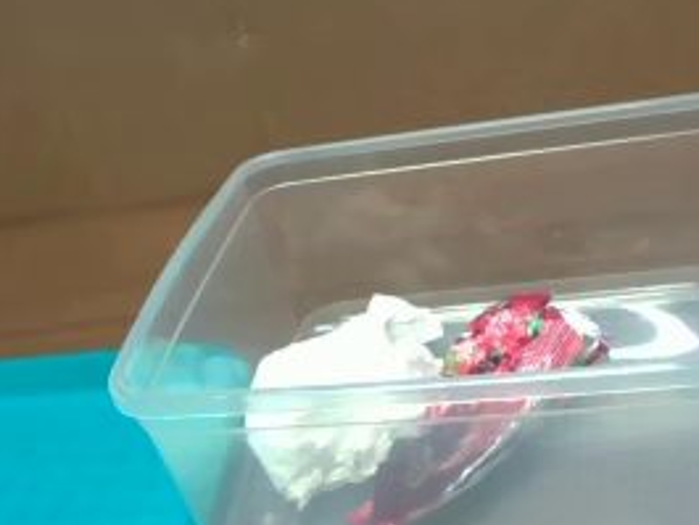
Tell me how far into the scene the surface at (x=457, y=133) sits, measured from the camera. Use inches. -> 15.7 in
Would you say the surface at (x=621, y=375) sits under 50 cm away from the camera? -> yes
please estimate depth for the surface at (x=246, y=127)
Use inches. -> 25.1 in
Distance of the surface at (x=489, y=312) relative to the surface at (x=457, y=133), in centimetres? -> 8.4 cm
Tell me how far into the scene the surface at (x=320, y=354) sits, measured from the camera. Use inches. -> 14.8 in
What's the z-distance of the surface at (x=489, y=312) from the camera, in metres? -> 0.394 m
